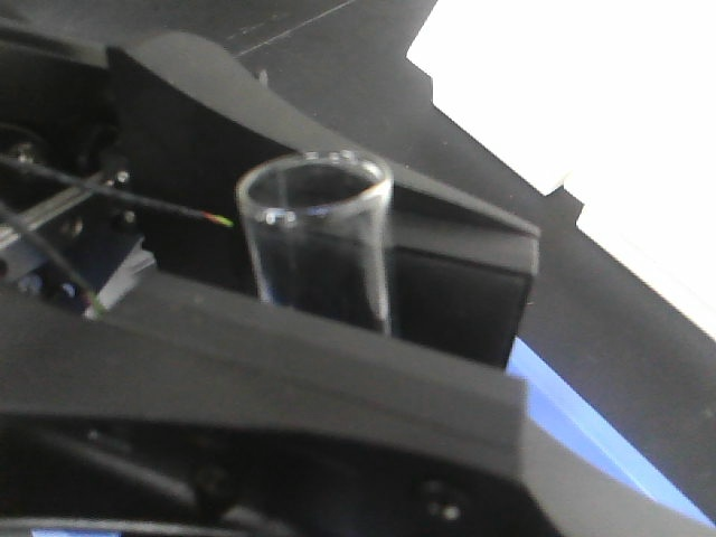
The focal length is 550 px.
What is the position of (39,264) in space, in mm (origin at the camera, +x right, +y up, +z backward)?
(-72, -3, -126)

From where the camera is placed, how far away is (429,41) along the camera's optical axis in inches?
16.30

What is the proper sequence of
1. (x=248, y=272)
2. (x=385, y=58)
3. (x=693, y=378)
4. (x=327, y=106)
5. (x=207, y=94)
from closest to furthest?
(x=207, y=94), (x=248, y=272), (x=693, y=378), (x=327, y=106), (x=385, y=58)

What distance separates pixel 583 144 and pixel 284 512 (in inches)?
13.72

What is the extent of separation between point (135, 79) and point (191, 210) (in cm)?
2.8

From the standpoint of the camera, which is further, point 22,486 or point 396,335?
point 396,335

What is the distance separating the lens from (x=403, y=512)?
61mm

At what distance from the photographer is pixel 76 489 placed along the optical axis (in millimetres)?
61

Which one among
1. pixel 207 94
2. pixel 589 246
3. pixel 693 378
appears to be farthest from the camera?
pixel 589 246

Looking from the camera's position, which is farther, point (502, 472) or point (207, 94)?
point (207, 94)

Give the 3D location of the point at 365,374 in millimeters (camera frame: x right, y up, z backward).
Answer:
(1, -14, -62)

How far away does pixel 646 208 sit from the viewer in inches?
13.65

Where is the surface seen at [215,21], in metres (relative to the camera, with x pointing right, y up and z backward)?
(-0.141, 0.225, -0.545)

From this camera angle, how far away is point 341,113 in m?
0.48

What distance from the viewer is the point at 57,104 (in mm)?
122

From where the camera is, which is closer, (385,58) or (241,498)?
(241,498)

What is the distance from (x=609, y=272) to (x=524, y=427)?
1.207 ft

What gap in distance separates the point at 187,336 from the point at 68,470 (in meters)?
0.02

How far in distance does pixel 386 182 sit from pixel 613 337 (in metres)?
0.33

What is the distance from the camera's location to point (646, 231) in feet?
1.12

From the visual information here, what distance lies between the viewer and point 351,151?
0.10 m

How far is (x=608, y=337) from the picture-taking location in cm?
36.6

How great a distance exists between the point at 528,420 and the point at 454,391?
0.041 ft
